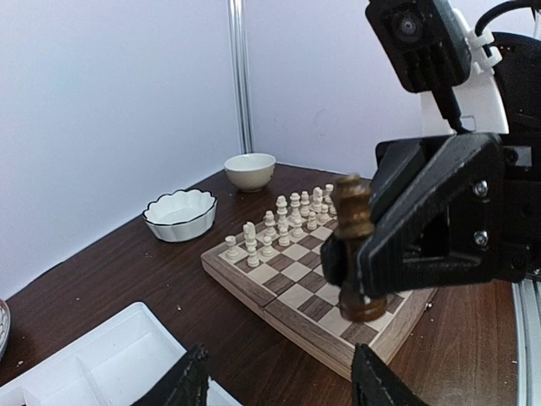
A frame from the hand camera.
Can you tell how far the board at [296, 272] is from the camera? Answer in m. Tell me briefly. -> That's 0.357 meters.
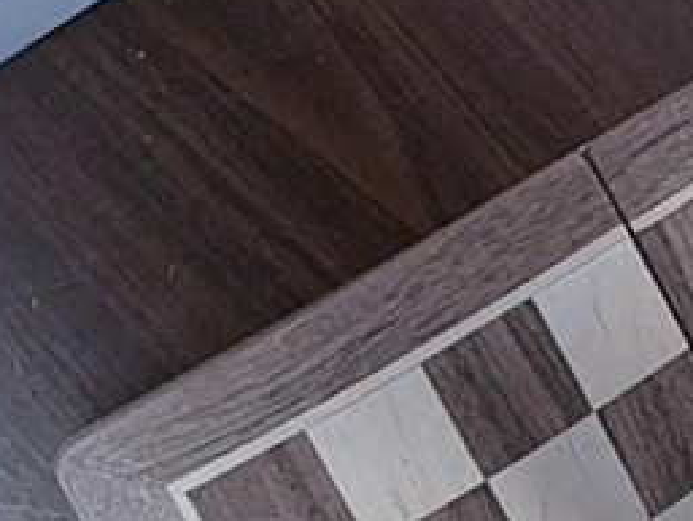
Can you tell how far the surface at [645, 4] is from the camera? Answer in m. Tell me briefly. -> That's 0.244 meters.
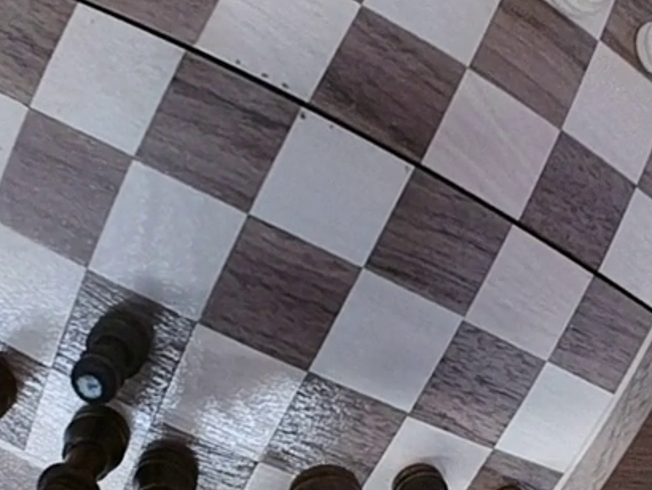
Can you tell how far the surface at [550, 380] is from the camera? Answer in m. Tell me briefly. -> That's 0.144 meters.
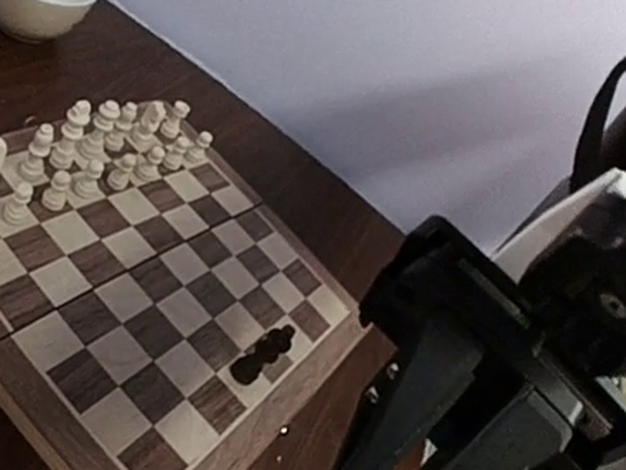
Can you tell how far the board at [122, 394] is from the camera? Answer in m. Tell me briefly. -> That's 0.286 meters.
